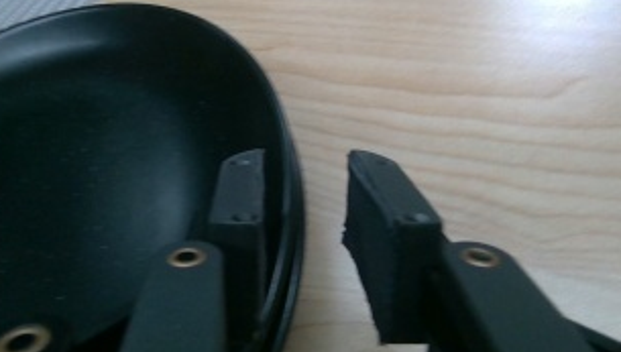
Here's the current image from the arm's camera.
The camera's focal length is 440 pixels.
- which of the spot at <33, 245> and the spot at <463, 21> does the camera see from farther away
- The spot at <463, 21>.
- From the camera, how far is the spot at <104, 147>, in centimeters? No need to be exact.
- 18 cm.
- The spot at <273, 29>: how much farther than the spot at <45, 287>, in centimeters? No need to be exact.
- 8 cm.
